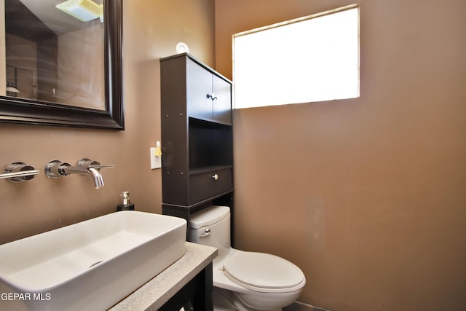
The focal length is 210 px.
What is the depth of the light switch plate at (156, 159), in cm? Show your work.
Edges: (155, 147), (156, 169)
Actual size ≈ 12.5 cm
Size in pixels = √((156 − 155)² + (169 − 147)²) = 22 px
Distance from the camera = focal length × actual size ÷ size in pixels = 210 × 12.5 ÷ 22 = 119.3 cm
